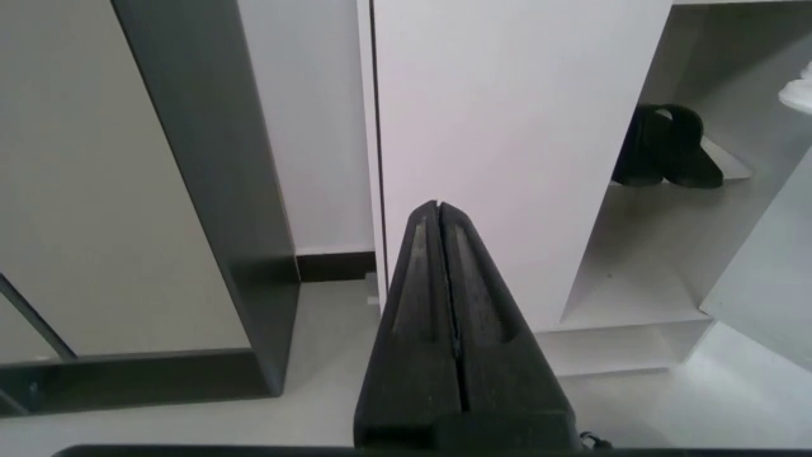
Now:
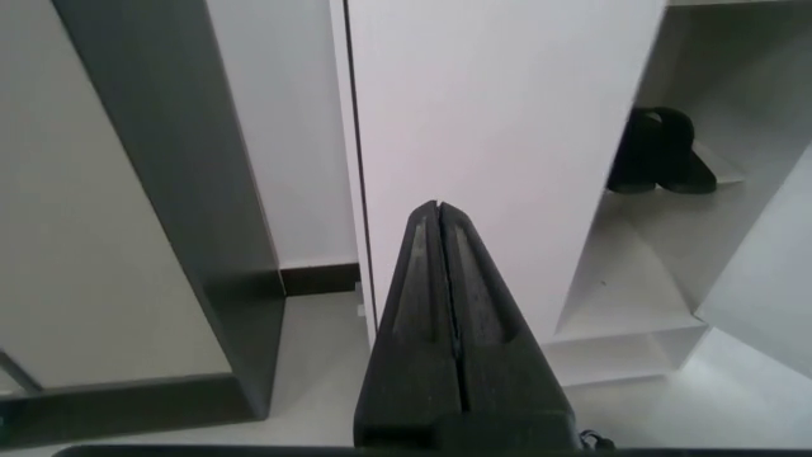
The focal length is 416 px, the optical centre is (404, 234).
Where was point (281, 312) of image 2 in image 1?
[295, 297]
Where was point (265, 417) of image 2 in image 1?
[280, 393]
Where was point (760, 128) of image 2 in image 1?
[767, 126]
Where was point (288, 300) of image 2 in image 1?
[303, 286]
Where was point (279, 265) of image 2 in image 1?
[295, 252]
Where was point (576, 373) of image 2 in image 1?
[580, 364]
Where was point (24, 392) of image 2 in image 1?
[59, 359]
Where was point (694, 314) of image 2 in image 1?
[699, 308]
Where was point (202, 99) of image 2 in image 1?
[229, 89]
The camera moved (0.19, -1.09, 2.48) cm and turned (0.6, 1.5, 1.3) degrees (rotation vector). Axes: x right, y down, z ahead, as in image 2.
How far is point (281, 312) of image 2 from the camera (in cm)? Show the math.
Match in image 1: (295, 297)
Lens distortion: small
Corrected for the turn = (295, 297) rotated by (-0.6, -1.5, -1.3) degrees = (285, 305)
Shift in y = 305 - 312 = -7 px, too small to triangulate
Estimated depth ≈ 80.4 cm
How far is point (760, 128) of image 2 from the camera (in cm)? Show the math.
Match in image 1: (767, 126)
Lens distortion: small
Corrected for the turn = (767, 126) rotated by (-0.6, -1.5, -1.3) degrees = (745, 125)
Shift in x = 745 - 760 = -15 px
Pixels from centre = 745 - 404 = 341 px
Depth = (focal length * move right - pixels from centre * move ahead) / shift = (416 * 0.19 - 341 * 2.48) / (-15) = (79.04 - 845.68) / (-15) = -766.64 / (-15) = 51.1 cm
